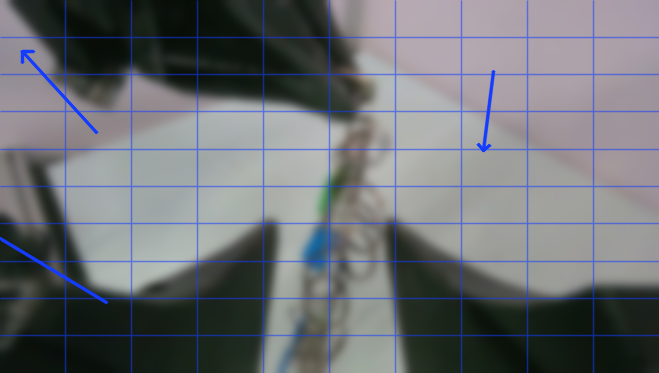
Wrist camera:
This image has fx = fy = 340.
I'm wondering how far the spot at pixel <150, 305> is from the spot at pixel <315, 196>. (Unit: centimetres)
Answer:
46.7 cm
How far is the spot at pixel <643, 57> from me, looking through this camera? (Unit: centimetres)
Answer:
46.4 cm
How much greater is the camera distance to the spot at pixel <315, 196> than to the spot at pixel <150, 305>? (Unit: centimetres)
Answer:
46.7 cm
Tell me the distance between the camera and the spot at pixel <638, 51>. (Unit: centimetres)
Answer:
46.5 cm
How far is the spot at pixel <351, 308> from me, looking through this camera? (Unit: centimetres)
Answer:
39.6 cm
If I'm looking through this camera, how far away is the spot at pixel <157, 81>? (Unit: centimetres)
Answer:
12.4 cm
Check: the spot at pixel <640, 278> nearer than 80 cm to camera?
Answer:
Yes
